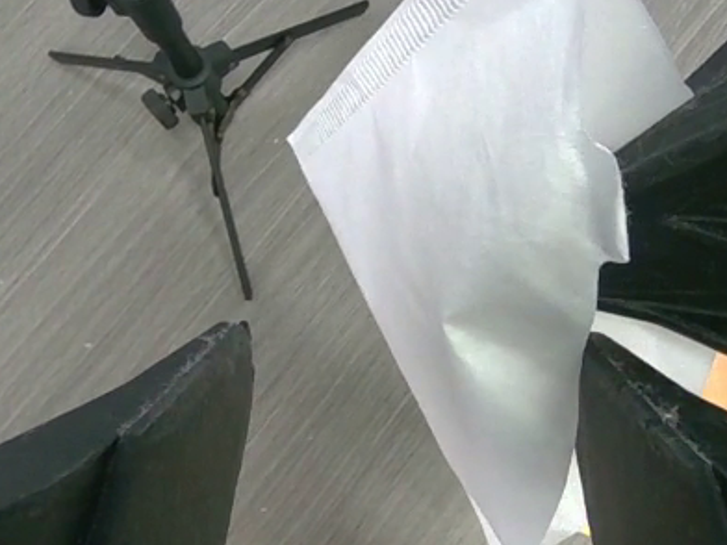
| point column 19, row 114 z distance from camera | 48 cm |
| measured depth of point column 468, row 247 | 14 cm |
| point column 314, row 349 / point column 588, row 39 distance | 35 cm |
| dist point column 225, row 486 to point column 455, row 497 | 32 cm |
